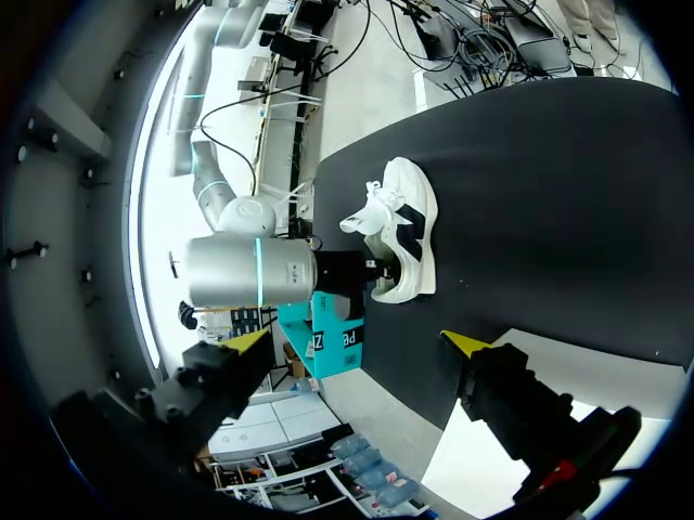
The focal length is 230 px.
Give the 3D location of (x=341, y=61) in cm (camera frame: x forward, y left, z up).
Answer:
(215.3, 14.7, 248.8)

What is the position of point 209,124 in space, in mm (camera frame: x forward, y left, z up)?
(2444, 2079, 1903)

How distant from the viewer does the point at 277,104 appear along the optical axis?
2431 mm

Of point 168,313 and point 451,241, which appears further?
point 168,313

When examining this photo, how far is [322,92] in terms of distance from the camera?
8.544 feet

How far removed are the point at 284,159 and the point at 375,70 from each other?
2.083 metres

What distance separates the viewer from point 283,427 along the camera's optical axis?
2308 mm

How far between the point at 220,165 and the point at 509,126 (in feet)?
11.092

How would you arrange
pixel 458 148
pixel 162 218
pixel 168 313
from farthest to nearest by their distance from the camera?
1. pixel 168 313
2. pixel 162 218
3. pixel 458 148

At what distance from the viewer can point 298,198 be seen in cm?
333.6

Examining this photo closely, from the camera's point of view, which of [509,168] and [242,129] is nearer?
[509,168]

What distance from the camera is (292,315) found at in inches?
36.99

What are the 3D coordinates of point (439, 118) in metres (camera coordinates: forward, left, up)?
(0.378, -0.176, 0.274)

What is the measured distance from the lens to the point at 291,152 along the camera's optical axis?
329.2 centimetres

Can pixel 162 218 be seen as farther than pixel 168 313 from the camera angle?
No

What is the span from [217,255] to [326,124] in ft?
9.116

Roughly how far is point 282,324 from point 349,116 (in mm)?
2108

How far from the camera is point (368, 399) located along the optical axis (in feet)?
6.568

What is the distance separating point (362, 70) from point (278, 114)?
1789 mm

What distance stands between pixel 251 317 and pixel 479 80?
3362 millimetres

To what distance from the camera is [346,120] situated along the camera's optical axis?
6.945 ft

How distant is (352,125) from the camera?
6.652 feet

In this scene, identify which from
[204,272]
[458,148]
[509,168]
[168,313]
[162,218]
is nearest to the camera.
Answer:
[204,272]
